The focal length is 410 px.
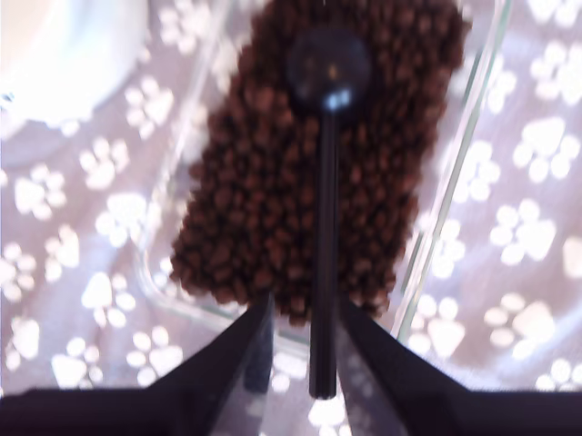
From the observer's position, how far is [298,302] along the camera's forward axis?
181 mm

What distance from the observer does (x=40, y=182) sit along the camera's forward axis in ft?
0.80

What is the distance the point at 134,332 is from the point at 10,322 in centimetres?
7.7

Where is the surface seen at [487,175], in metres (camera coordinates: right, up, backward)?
(0.101, 0.024, -0.220)

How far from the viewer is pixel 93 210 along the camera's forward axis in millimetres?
236

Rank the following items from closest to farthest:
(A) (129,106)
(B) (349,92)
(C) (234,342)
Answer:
(C) (234,342), (B) (349,92), (A) (129,106)

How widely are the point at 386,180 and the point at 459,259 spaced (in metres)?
0.07

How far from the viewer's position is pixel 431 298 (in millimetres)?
220

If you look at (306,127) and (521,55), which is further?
(521,55)

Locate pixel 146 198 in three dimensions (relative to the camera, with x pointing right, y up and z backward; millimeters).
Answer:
(-85, 12, -232)

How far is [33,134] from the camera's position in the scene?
0.810ft

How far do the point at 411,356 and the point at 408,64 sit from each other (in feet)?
0.47

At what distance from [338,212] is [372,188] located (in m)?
0.02

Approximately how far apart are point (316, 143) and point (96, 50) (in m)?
0.13

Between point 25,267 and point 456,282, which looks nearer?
point 456,282

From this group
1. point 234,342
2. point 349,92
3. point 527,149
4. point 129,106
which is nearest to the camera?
point 234,342

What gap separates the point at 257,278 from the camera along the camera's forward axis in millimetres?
181

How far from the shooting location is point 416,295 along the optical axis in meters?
0.22

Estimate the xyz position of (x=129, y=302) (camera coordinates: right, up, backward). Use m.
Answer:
(-0.096, -0.047, -0.236)

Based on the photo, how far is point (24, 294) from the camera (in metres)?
0.24

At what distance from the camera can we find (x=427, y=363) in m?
0.09

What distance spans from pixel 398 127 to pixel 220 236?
3.82 inches

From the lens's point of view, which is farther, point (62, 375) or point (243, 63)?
point (62, 375)
